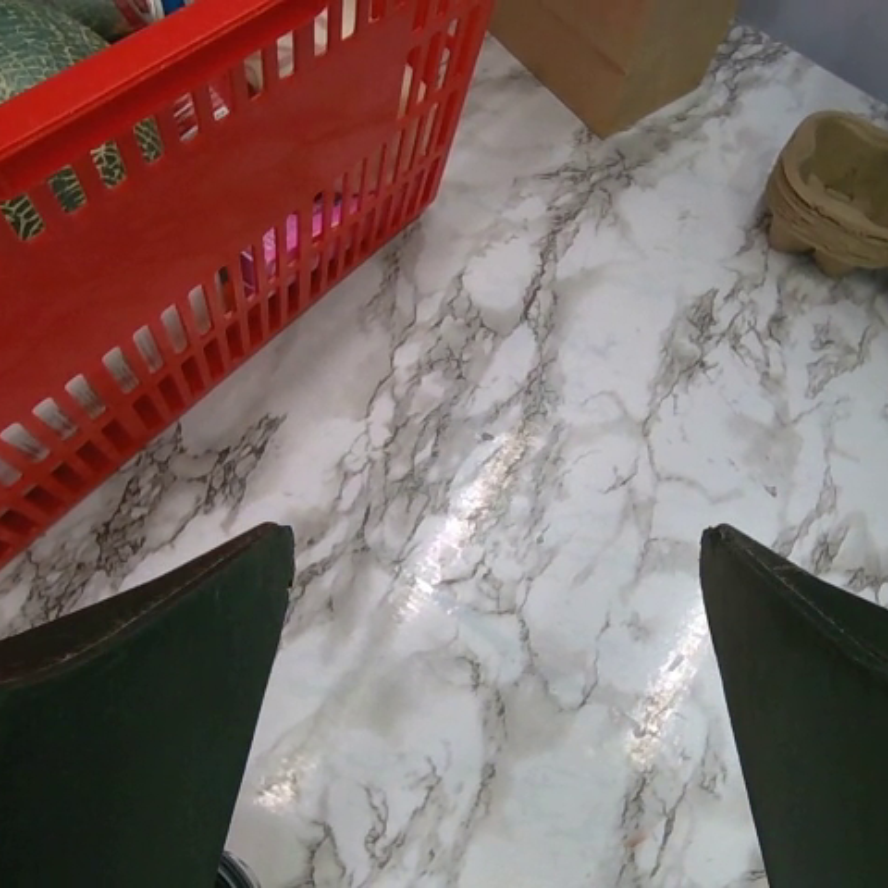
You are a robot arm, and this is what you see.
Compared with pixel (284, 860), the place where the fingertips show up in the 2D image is higher.
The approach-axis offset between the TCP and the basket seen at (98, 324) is 0.137 m.
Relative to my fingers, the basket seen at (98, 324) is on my left.
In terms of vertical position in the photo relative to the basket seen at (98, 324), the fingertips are further down.
